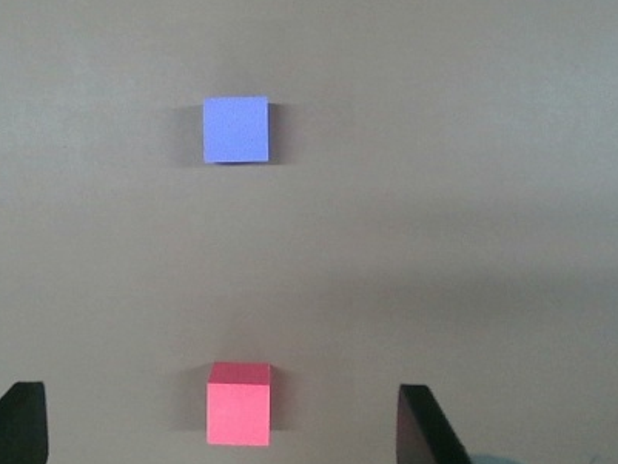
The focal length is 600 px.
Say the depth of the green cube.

Not found.

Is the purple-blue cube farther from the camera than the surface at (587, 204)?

No.

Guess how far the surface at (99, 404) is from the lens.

Roughly 63.5 cm.

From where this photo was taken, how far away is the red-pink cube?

Roughly 59.0 cm.

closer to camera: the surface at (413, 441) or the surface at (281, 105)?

The surface at (413, 441).

